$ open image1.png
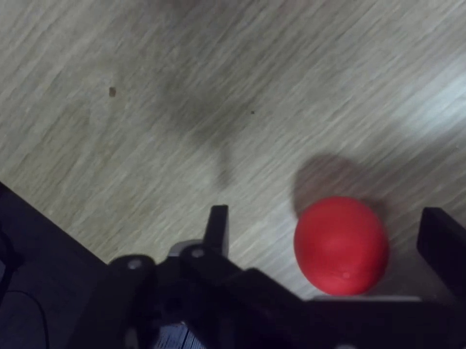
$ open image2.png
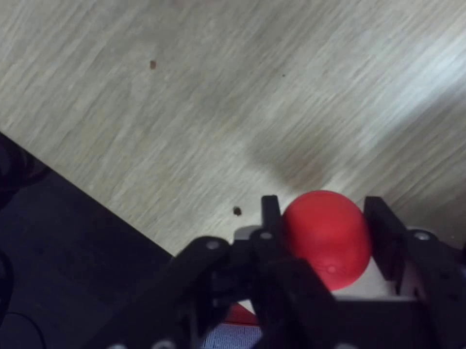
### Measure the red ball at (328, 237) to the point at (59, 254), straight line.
about 110.2 cm

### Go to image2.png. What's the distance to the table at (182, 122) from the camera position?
about 18.7 cm

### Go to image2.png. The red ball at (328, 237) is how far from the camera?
about 13.7 cm

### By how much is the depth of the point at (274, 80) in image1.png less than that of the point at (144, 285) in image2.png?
93.5 cm

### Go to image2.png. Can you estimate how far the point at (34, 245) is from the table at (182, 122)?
about 106.5 cm

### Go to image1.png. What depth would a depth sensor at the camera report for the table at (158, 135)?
about 17.0 cm

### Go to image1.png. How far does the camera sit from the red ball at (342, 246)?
about 13.3 cm

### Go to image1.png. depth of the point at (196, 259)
about 11.2 cm

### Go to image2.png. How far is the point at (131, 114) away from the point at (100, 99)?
about 1.6 cm

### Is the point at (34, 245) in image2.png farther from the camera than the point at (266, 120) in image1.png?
yep

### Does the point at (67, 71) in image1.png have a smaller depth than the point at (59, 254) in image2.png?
yep

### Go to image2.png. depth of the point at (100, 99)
about 18.8 cm

